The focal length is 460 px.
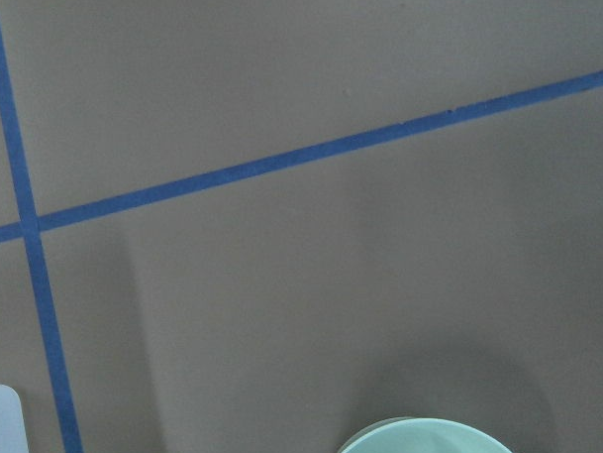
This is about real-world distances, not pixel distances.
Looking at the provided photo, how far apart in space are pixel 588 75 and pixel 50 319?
14.19 inches

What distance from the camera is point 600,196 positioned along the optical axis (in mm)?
279

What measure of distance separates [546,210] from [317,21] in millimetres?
184

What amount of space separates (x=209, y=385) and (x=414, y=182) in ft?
0.556

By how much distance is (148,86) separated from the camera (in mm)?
287

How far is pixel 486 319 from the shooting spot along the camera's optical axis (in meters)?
0.269

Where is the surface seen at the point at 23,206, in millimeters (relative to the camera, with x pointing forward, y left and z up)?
(277, 167, 12)

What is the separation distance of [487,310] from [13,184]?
0.293m

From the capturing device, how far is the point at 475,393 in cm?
26.3

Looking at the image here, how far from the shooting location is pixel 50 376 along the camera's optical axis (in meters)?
0.263

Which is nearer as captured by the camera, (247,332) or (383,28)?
(247,332)

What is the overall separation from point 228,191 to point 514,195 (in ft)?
0.568

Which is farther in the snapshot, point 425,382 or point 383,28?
point 383,28

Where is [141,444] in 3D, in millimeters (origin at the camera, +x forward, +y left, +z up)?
(258, 90, -123)

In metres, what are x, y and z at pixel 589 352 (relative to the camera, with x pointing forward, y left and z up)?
(0.266, -0.168, -0.073)

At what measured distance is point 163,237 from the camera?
10.81 inches

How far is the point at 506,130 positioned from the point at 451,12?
0.084 meters

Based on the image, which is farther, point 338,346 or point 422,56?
point 422,56

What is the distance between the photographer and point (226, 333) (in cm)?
26.7

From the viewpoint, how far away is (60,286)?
0.270 meters

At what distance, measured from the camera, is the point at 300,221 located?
0.905 ft
